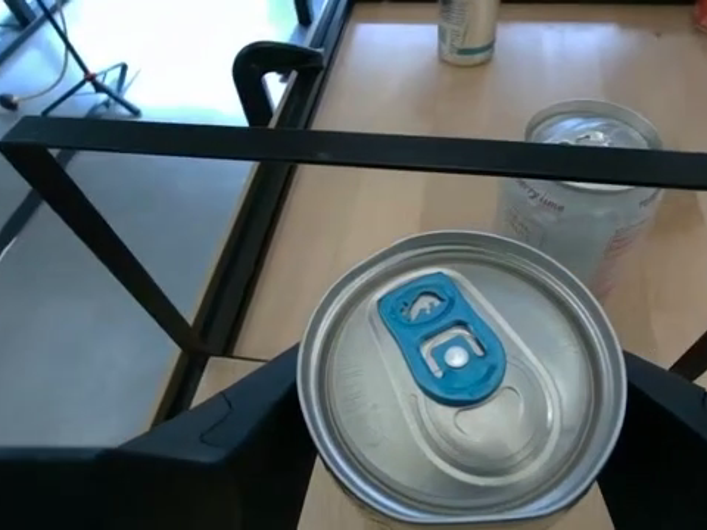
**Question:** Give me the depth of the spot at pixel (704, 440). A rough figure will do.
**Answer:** 56mm.

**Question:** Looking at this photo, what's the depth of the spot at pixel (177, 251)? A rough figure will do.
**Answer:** 1436mm.

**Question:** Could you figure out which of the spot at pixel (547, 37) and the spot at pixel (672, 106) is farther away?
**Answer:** The spot at pixel (547, 37).

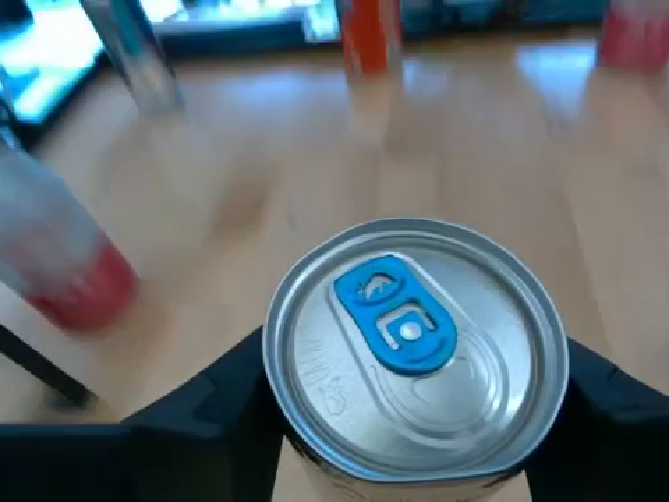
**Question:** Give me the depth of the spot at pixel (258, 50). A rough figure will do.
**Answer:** 558mm.

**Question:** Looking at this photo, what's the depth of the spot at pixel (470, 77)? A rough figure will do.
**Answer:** 452mm.

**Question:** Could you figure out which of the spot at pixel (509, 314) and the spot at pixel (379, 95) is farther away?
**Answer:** The spot at pixel (379, 95).

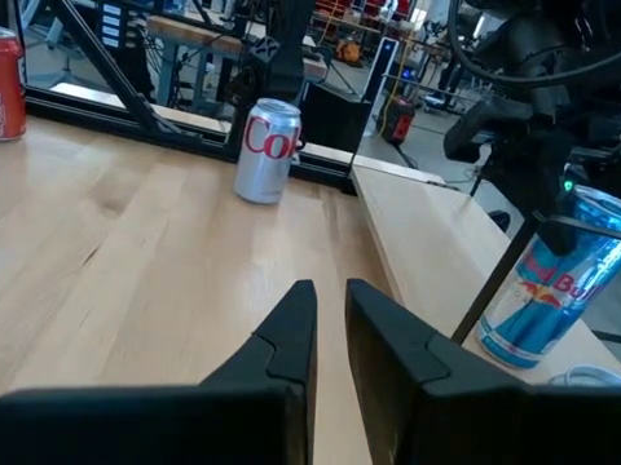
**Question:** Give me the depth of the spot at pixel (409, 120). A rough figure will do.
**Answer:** 3747mm.

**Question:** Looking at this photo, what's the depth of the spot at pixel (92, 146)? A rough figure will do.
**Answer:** 551mm.

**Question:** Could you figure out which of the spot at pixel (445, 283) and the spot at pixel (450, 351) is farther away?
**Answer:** The spot at pixel (445, 283).

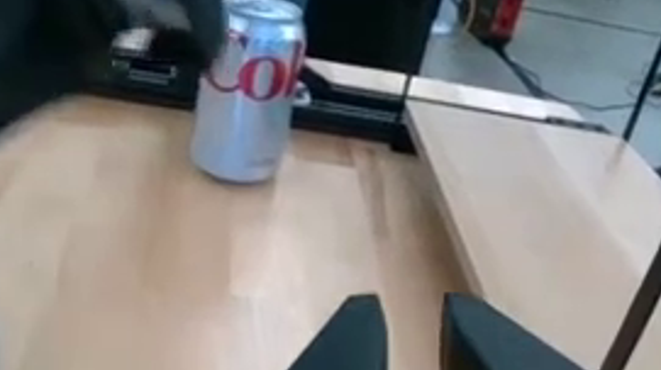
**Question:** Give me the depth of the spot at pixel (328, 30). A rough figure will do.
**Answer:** 2593mm.

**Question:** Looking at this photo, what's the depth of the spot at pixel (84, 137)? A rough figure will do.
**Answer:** 577mm.

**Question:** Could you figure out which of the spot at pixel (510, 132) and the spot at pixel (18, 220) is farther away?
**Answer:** The spot at pixel (510, 132).

